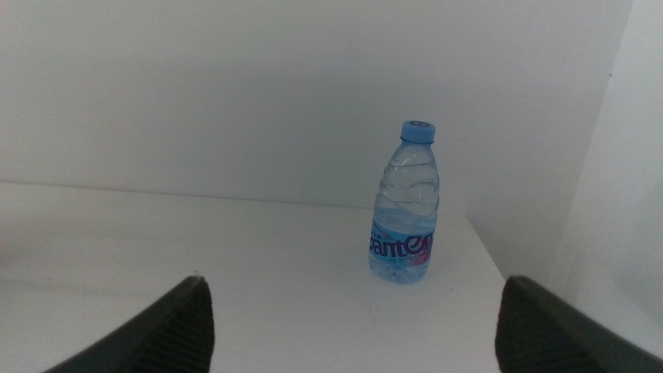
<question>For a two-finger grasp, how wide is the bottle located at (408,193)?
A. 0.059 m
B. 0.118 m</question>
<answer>A</answer>
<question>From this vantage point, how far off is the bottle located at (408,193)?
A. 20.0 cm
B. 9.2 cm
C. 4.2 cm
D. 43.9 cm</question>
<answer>D</answer>
